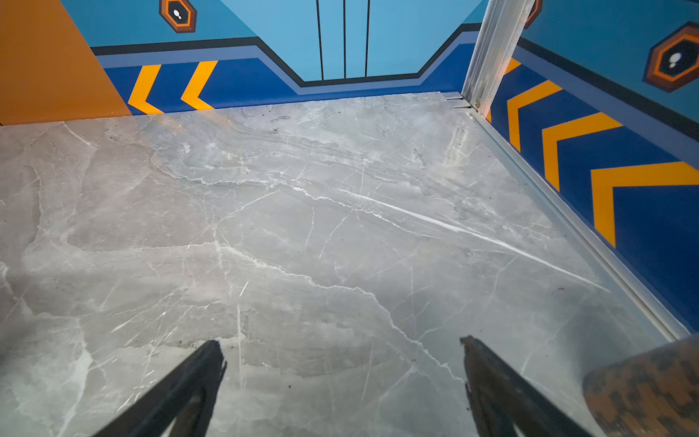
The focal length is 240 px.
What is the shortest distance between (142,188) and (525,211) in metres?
0.40

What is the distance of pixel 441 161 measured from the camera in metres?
0.29

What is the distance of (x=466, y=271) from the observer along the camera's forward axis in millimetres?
196

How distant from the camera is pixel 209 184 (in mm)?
268

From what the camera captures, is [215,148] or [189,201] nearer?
[189,201]

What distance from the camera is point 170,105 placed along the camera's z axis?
405 mm

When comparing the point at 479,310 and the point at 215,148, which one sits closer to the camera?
the point at 479,310

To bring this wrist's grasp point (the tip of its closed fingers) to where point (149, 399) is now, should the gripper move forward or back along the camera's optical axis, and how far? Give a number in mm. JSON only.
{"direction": "back", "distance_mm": 29}

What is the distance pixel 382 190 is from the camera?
0.26m

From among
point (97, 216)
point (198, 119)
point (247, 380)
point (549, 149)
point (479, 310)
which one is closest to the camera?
point (247, 380)

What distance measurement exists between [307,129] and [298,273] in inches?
8.17

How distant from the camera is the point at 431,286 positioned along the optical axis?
18.9 cm

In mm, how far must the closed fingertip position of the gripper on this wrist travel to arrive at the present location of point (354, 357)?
73

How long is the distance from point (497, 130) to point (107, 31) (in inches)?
23.54

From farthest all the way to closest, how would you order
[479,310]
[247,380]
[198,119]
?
[198,119] → [479,310] → [247,380]

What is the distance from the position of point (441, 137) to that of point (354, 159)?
0.12m

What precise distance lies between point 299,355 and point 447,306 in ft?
0.36

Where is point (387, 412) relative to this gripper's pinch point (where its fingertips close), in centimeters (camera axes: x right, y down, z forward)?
(2.5, 5.6, 4.5)

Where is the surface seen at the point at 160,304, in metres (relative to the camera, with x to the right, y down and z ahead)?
(-0.137, 0.064, 0.184)

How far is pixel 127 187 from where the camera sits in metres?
0.27

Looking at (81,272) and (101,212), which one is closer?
(81,272)

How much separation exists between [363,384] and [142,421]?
11.9cm

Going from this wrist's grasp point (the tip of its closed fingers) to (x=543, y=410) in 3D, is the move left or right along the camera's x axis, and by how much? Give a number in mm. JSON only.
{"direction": "right", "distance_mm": 50}

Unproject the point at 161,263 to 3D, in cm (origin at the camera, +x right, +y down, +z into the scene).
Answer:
(-15.3, 3.9, 20.7)

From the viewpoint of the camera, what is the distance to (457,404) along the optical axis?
14.2 cm

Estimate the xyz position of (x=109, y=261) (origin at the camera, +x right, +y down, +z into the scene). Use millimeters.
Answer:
(-199, 38, 209)

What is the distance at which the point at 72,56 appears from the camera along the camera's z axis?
0.35m
